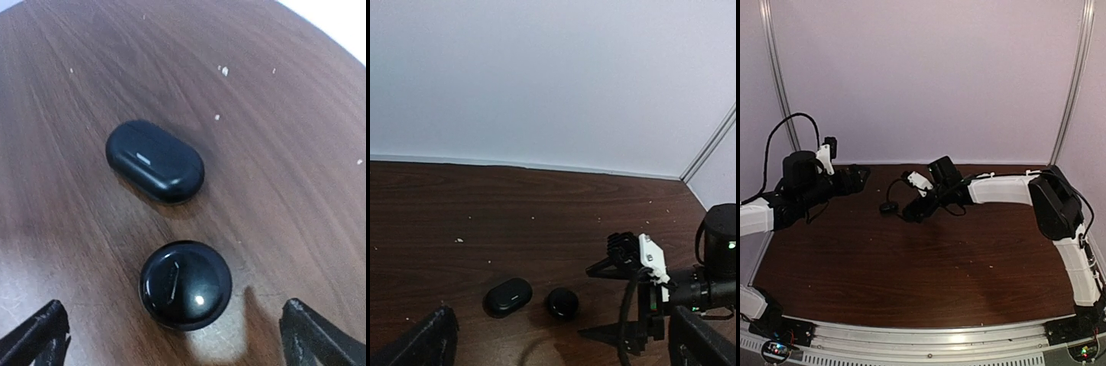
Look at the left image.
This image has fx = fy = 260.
the case at [154, 160] est. width: 38 mm.
proximity winner the bud at [186, 284] vs the case at [154, 160]: The bud.
the case at [154, 160] long side: 64 mm.
